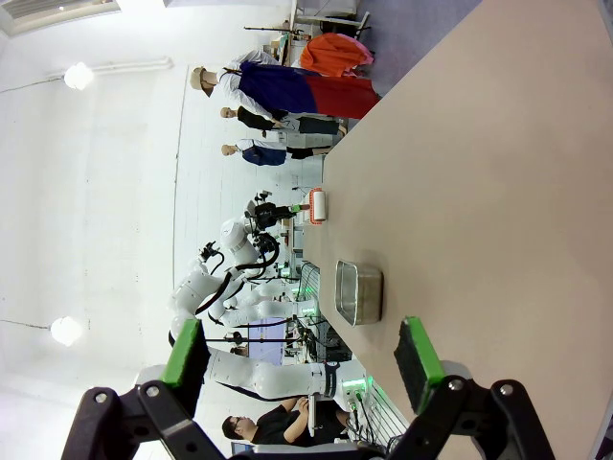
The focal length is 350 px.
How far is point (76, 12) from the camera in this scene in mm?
2899

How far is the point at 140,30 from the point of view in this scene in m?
3.66

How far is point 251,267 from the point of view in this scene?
52.59 inches

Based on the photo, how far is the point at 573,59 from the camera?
8.24 inches

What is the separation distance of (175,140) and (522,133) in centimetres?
472.3

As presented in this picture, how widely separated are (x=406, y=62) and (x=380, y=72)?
62.0 centimetres

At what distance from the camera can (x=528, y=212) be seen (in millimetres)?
289

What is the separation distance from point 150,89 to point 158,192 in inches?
60.04

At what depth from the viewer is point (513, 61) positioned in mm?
290

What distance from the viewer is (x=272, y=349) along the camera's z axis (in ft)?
9.52

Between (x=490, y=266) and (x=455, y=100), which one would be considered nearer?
(x=490, y=266)

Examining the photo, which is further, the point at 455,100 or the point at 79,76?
the point at 79,76

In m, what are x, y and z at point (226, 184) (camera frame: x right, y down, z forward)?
(-1.115, -0.686, 4.602)

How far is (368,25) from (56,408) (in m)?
5.93

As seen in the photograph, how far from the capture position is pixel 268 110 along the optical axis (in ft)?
7.83

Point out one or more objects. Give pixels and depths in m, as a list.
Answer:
- pan (359, 292): 0.642 m
- table (498, 192): 0.336 m

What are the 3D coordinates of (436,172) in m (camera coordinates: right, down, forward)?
(0.185, -0.090, 0.474)

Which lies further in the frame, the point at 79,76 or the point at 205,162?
the point at 205,162
